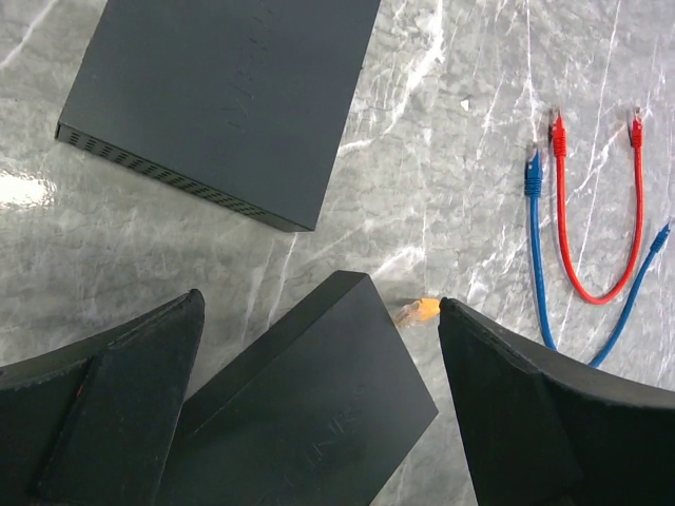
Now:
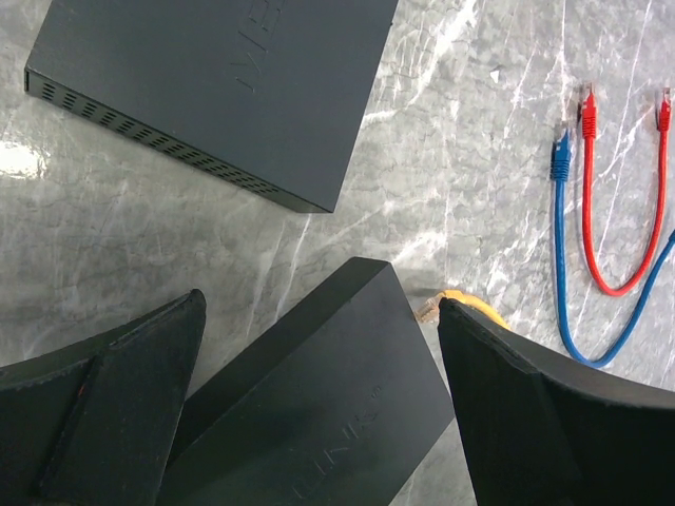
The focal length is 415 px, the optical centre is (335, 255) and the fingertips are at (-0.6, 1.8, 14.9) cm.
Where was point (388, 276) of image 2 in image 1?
[367, 287]
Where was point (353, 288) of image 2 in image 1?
[335, 297]
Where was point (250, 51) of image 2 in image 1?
[238, 97]
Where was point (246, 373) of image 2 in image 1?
[240, 373]
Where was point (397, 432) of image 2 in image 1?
[380, 429]
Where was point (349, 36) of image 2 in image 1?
[324, 80]
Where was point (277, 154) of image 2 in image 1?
[263, 182]
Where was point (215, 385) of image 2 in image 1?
[213, 385]
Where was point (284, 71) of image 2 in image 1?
[267, 112]
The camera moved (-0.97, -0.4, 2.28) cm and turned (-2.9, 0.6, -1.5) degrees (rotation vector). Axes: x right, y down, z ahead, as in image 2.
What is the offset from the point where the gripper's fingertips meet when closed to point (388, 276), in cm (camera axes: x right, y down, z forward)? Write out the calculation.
In image 1: (367, 287)
Lens distortion: small
Corrected for the turn = (367, 287) rotated by (2.9, -0.6, 1.5) degrees = (362, 267)
Shift in x = 362 - 388 = -26 px
Pixels from centre = 362 - 335 = 27 px
Depth = (focal length · move right - pixels from centre · move ahead) / shift = (415 · (-0.97) - 27 · 2.28) / (-26) = (-402.55 - 61.56) / (-26) = -464.11 / (-26) = 17.9 cm
Right of the camera = (x - centre x) · depth / focal length = (388 - 335) · 17.9 / 415 = 2.3 cm
Down from the camera = (y - centre y) · depth / focal length = (276 - 255) · 17.9 / 415 = 0.9 cm
Offset = (right, down, depth) - fingertips = (2.3, 0.9, 17.9) - (-0.6, 1.8, 14.9) = (2.9, -0.9, 3.0) cm
Between the fingers? no
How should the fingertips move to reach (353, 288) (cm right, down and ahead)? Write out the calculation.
In image 1: (335, 297)
Lens distortion: small
Corrected for the turn = (335, 297) rotated by (2.9, -0.6, 1.5) degrees = (330, 276)
Shift in x = 330 - 353 = -23 px
Pixels from centre = 330 - 335 = -5 px
Depth = (focal length · move right - pixels from centre · move ahead) / shift = (415 · (-0.97) - (-5) · 2.28) / (-23) = (-402.55 - (-11.4)) / (-23) = -391.15 / (-23) = 17.0 cm
Right of the camera = (x - centre x) · depth / focal length = (353 - 335) · 17.0 / 415 = 0.7 cm
Down from the camera = (y - centre y) · depth / focal length = (288 - 255) · 17.0 / 415 = 1.4 cm
Offset = (right, down, depth) - fingertips = (0.7, 1.4, 17.0) - (-0.6, 1.8, 14.9) = (1.3, -0.4, 2.1) cm
Between the fingers? no
